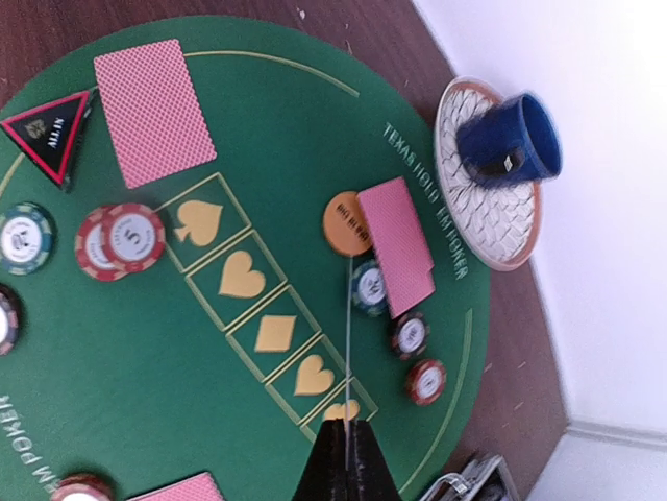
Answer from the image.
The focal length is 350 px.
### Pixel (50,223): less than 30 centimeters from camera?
yes

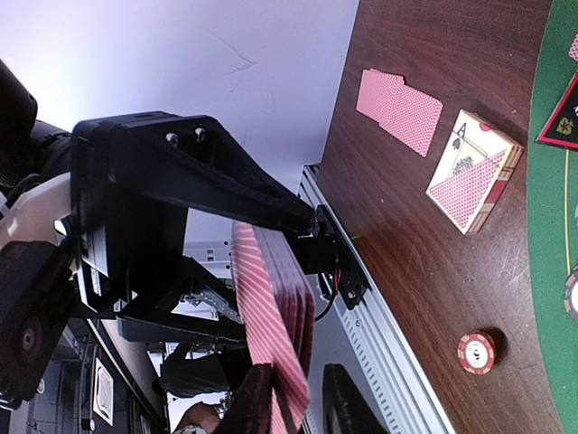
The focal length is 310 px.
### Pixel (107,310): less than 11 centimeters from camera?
no

